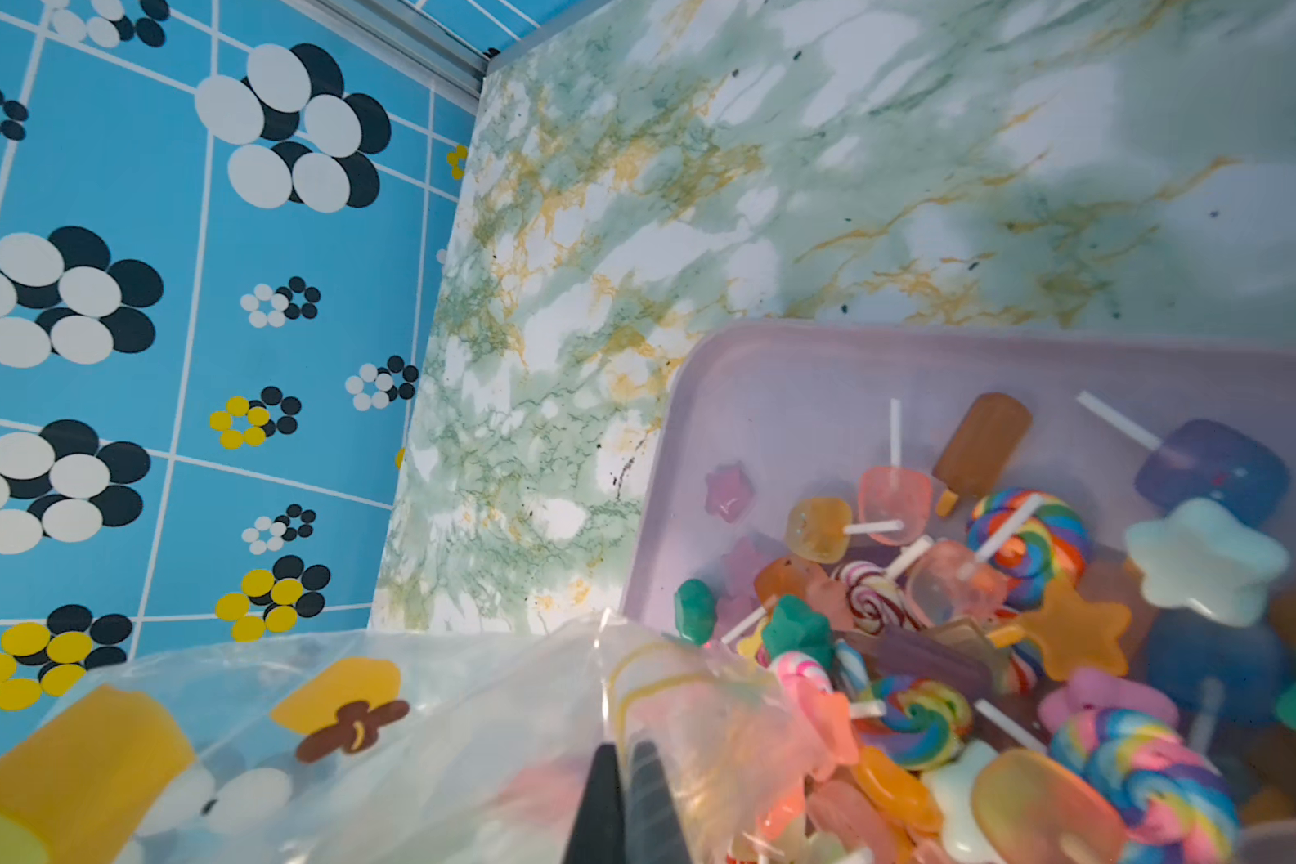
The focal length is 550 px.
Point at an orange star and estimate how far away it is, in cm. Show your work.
Pixel: (1075, 631)
Endpoints: (1048, 674), (1083, 599)
Apparent span = √((1083 − 1048)² + (674 − 599)²) = 83 px
Actual span ≈ 1.9 cm
Depth = focal length × actual span / apparent span = 550 × 1.9 / 83 = 12.6 cm
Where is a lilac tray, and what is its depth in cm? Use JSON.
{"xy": [786, 389], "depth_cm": 21.1}
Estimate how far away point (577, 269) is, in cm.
33.0
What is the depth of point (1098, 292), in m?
0.15
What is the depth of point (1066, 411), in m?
0.15
